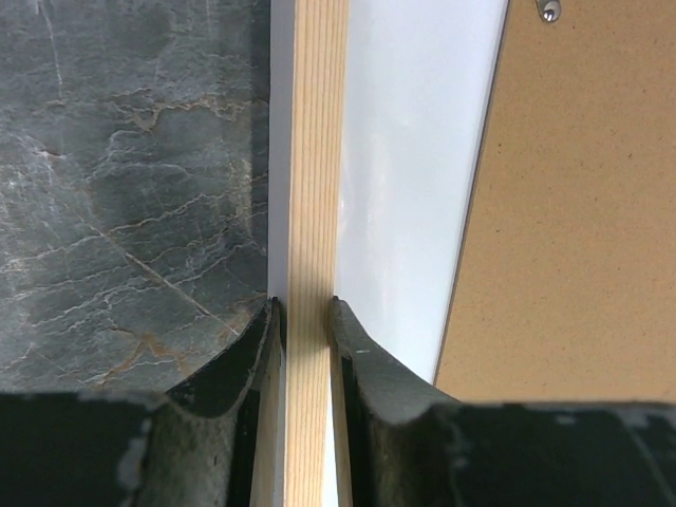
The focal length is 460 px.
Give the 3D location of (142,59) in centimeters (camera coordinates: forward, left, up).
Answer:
(12.0, 5.3, 5.2)

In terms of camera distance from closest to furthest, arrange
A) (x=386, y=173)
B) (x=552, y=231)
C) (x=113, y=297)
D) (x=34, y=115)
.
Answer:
(x=34, y=115) < (x=113, y=297) < (x=386, y=173) < (x=552, y=231)

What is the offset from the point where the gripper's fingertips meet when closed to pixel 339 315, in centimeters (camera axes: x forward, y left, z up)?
(-2.1, -1.1, 0.2)

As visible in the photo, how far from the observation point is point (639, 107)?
18.0 cm

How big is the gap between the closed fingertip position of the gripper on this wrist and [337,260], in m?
0.022

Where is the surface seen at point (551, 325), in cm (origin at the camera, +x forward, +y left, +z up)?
(19.5, -8.9, -3.0)

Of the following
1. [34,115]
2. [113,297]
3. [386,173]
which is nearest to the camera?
[34,115]

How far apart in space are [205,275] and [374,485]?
0.336 feet

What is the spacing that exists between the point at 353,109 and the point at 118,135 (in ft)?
0.224

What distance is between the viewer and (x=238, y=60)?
13.0 cm

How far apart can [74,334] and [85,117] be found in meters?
0.064

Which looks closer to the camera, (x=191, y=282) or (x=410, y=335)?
(x=191, y=282)

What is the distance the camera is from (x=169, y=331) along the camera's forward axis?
145 millimetres

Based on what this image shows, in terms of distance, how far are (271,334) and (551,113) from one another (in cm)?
13.2

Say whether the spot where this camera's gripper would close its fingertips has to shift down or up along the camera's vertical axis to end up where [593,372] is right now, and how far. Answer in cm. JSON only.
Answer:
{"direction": "down", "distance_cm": 3.3}

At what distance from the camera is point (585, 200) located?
185 millimetres

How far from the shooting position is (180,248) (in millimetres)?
139

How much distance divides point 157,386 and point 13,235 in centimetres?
6.5

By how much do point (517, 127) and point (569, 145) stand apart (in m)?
0.025

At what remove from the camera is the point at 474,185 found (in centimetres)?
17.2

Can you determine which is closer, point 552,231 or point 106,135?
point 106,135

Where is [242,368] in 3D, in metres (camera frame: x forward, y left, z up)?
(0.090, 0.019, -0.023)

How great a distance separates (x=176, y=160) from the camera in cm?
13.1

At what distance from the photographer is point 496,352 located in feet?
0.647

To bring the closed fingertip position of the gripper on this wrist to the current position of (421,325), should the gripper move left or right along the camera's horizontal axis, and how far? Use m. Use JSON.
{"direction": "right", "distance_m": 0.044}

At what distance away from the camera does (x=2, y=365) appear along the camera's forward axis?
0.127m
